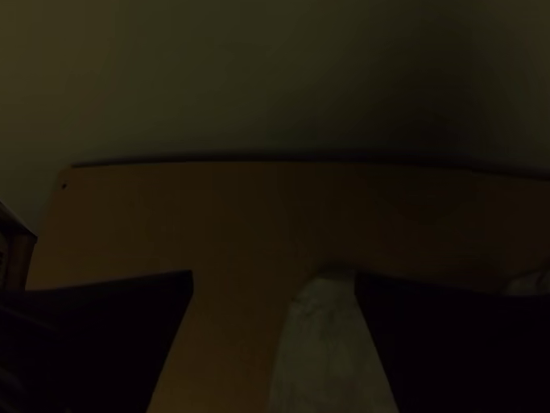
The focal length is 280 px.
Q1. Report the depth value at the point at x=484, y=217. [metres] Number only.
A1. 0.255

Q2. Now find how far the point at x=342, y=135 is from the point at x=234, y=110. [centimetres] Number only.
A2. 11.8

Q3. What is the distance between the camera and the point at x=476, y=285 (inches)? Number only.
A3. 8.6

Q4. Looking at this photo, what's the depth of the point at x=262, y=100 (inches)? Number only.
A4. 9.8

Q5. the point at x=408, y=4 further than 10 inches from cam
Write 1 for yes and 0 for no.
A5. 0

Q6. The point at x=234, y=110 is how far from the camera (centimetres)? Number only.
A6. 25.8

